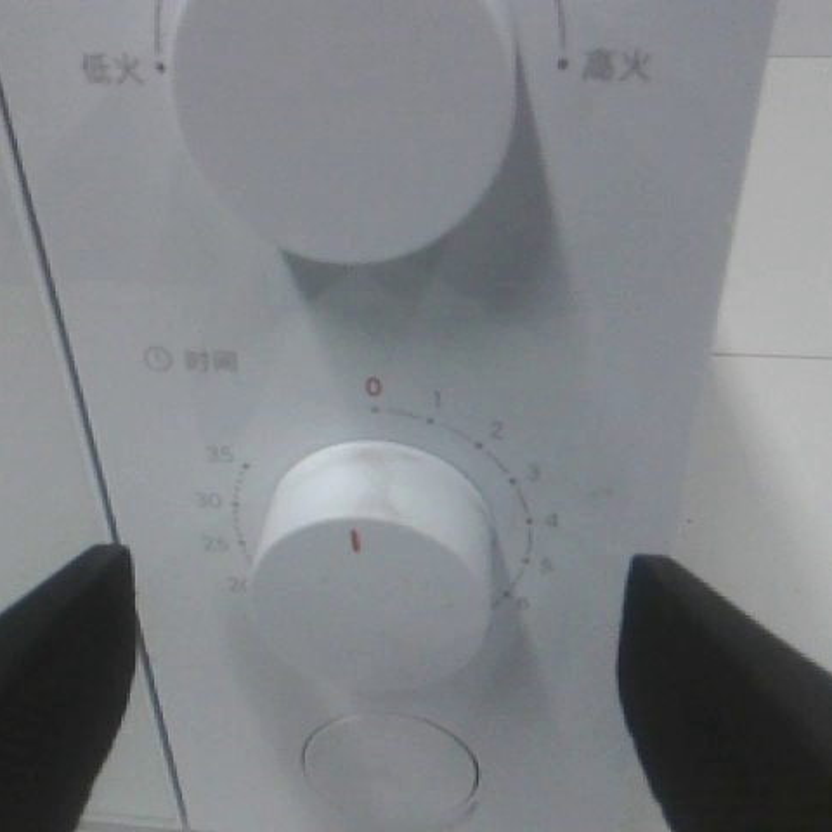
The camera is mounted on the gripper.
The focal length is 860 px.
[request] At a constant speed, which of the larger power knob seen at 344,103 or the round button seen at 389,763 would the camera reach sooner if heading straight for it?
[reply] the larger power knob
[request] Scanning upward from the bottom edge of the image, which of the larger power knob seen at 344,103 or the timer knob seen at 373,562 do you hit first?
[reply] the timer knob
